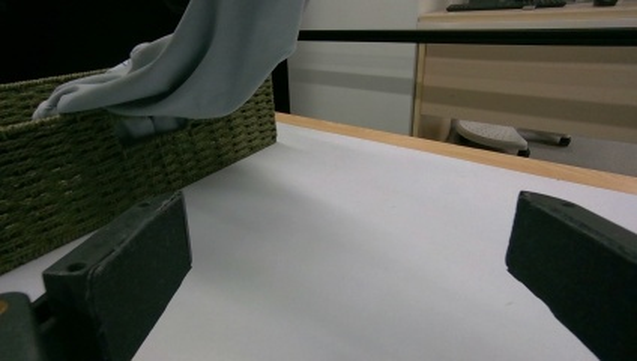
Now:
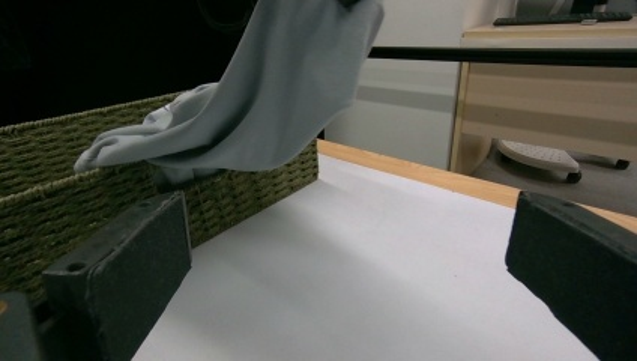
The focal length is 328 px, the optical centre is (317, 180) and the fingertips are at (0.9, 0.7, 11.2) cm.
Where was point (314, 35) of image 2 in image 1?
out of view
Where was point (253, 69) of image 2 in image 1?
[207, 19]
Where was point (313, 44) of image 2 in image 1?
out of view
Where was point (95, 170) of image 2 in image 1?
[56, 116]
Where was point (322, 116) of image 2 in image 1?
[269, 62]
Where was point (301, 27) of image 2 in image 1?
out of view
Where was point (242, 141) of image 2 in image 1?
[197, 86]
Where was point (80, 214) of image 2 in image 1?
[43, 158]
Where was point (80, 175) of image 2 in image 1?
[41, 120]
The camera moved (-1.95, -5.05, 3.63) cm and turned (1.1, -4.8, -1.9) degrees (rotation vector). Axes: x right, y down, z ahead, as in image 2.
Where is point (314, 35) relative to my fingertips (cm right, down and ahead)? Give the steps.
In image 1: out of view, so can't triangulate
Depth ≈ 19.6 cm
Right of the camera = (x − centre x) × depth / focal length = (314 − 317) × 19.6 / 328 = -0.2 cm
Down from the camera = (y − centre y) × depth / focal length = (35 − 180) × 19.6 / 328 = -8.7 cm
From the fingertips = (right, down, depth) − fingertips = (-0.2, -8.7, 19.6) − (0.9, 0.7, 11.2) = (-1.1, -9.4, 8.4) cm
Is that point where the fingertips would close? no
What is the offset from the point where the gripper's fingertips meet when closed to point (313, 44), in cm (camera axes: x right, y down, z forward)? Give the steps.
In image 1: out of view, so can't triangulate
Depth ≈ 19.8 cm
Right of the camera = (x − centre x) × depth / focal length = (313 − 317) × 19.8 / 328 = -0.2 cm
Down from the camera = (y − centre y) × depth / focal length = (44 − 180) × 19.8 / 328 = -8.2 cm
From the fingertips = (right, down, depth) − fingertips = (-0.2, -8.2, 19.8) − (0.9, 0.7, 11.2) = (-1.1, -8.9, 8.6) cm
Is that point where the fingertips would close? no
